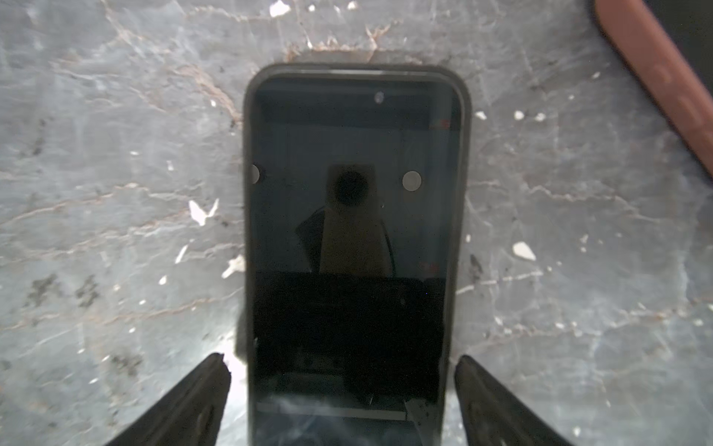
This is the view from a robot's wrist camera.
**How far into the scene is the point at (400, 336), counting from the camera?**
~9.8cm

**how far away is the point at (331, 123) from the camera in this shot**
~9.0cm

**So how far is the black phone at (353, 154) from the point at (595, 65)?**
~8.9cm

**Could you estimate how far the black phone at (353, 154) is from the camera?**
~9.1cm

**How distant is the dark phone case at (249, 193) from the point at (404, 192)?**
~5.8cm

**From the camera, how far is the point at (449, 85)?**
~8.8cm

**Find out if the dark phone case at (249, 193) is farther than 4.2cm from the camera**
yes

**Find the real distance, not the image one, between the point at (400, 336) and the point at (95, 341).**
~12.4cm

